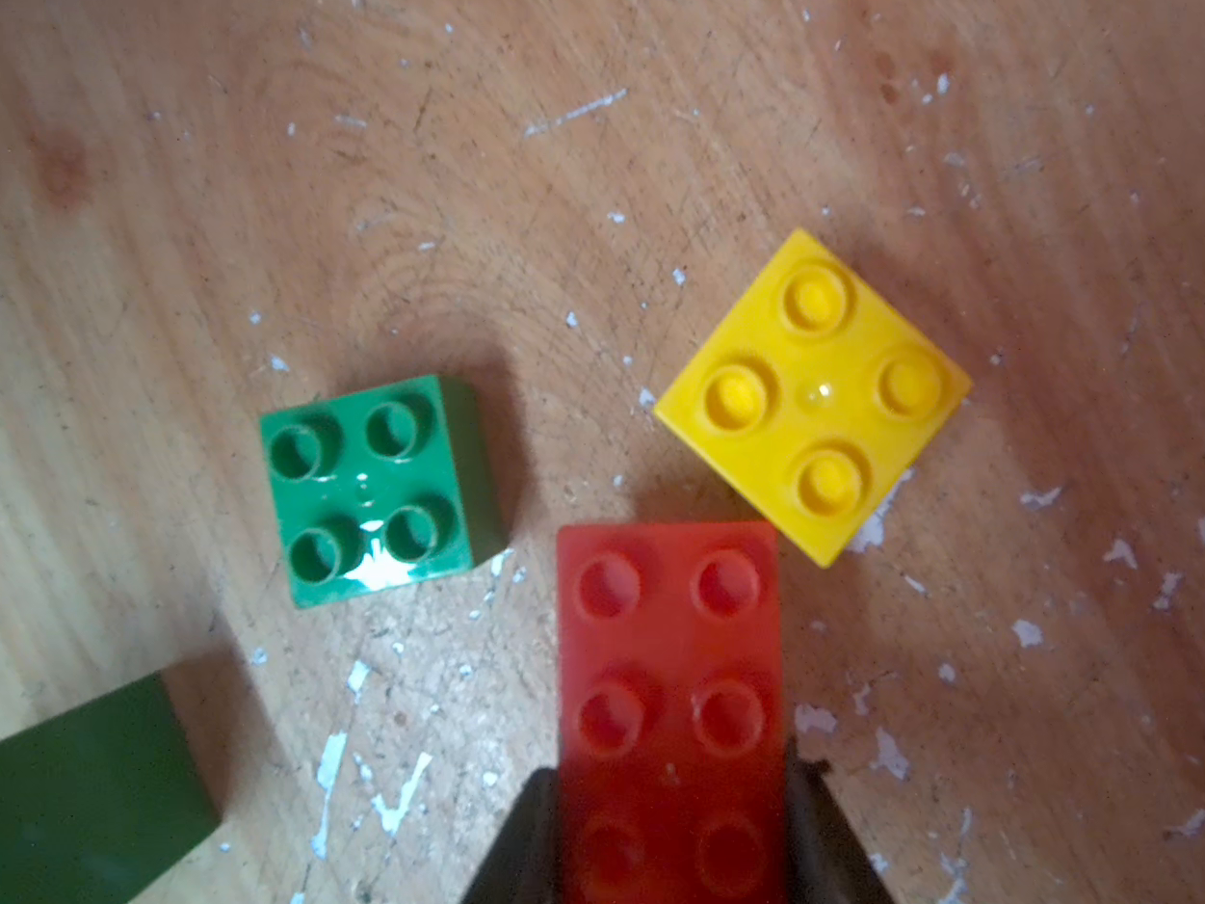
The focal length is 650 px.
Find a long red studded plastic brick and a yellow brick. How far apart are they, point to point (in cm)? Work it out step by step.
Long red studded plastic brick: at (670, 645), depth ≈ 8.5 cm
Yellow brick: at (819, 391), depth ≈ 9.4 cm
Gap across the image ≈ 3.8 cm
Depth gap = 9.4 − 8.5 = 0.9 cm
Distance = √(gap across the image² + depth gap²) = √(3.8² + 0.9²) = 3.9 cm
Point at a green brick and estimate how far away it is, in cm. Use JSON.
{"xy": [381, 488], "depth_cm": 10.6}
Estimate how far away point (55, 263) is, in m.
0.126
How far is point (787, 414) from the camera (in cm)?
9.4
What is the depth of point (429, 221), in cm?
12.5
